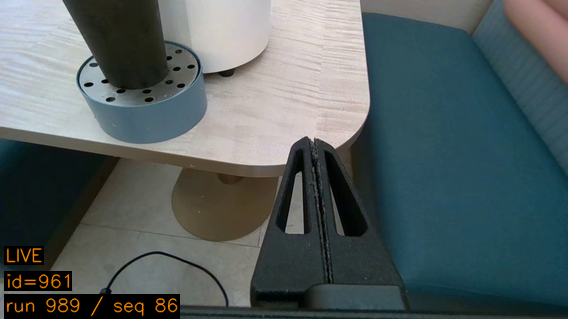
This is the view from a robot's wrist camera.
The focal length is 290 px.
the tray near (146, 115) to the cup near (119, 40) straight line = 6.5 centimeters
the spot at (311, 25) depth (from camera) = 45.1 centimeters
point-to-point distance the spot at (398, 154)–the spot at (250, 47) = 44.7 centimeters
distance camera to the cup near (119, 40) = 23.2 centimeters
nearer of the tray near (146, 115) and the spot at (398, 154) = the tray near (146, 115)
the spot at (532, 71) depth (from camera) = 81.7 centimeters
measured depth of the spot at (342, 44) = 41.7 centimeters
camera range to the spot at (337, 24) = 45.6 centimeters
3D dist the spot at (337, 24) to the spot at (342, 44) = 6.3 centimeters
